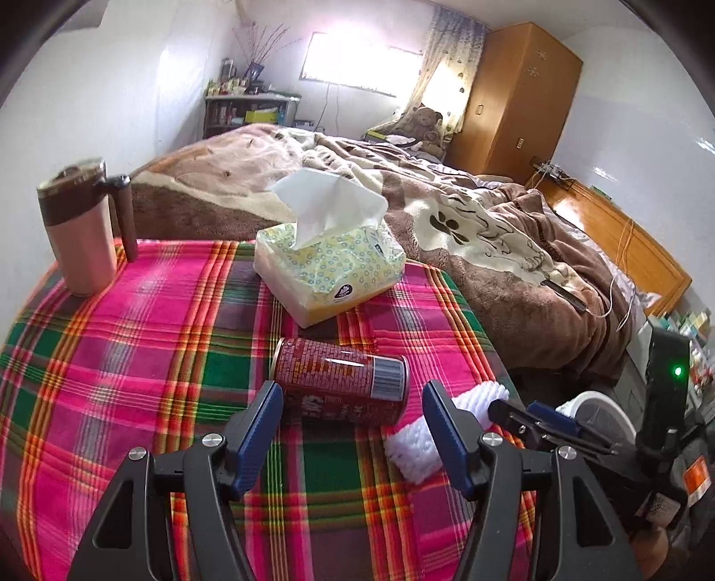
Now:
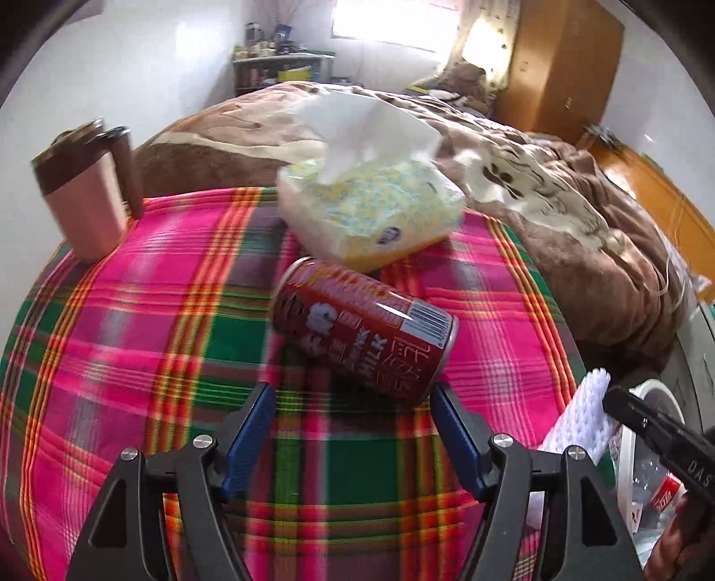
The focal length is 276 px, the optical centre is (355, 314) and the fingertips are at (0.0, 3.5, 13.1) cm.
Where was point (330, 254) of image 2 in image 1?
[298, 306]
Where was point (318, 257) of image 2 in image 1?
[288, 307]
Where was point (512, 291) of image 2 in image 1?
[446, 329]
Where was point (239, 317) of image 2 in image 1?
[227, 353]
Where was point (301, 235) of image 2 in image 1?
[274, 289]
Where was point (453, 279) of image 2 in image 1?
[395, 322]
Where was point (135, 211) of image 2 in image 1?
[130, 255]
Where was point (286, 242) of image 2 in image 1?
[261, 293]
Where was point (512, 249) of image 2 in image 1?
[448, 294]
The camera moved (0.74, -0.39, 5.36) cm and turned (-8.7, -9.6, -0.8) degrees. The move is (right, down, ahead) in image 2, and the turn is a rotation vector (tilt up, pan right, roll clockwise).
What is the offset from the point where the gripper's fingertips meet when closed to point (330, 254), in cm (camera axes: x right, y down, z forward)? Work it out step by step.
In image 1: (298, 306)
Lens distortion: small
Without the rotation = (298, 306) rotated by (8.7, 9.6, 0.8) degrees = (345, 264)
Disparity in x = 345 - 330 = 15 px
Pixels from centre = 345 - 355 = -10 px
Depth = (focal length × move right - pixels from centre × move ahead) / disparity = (276 × 0.74 - (-10) × 5.36) / 15 = (204.24 - (-53.6)) / 15 = 257.84 / 15 = 17.2 cm
Right of the camera = (x - centre x) × depth / focal length = (330 - 355) × 17.2 / 276 = -1.6 cm
Down from the camera = (y - centre y) × depth / focal length = (254 - 314) × 17.2 / 276 = -3.7 cm
From the fingertips = (right, down, depth) - fingertips = (-1.6, -3.7, 17.2) - (0.0, 3.5, 13.1) = (-1.6, -7.2, 4.1) cm
Between the fingers? no
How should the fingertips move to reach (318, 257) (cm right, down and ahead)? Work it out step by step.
In image 1: (288, 307)
Lens distortion: too large to triangulate
Depth by eye ≈ 18.6 cm
Right of the camera = (x - centre x) × depth / focal length = (318 - 355) × 18.6 / 276 = -2.5 cm
Down from the camera = (y - centre y) × depth / focal length = (257 - 314) × 18.6 / 276 = -3.8 cm
From the fingertips = (right, down, depth) - fingertips = (-2.5, -3.8, 18.6) - (0.0, 3.5, 13.1) = (-2.5, -7.3, 5.5) cm
Between the fingers? no
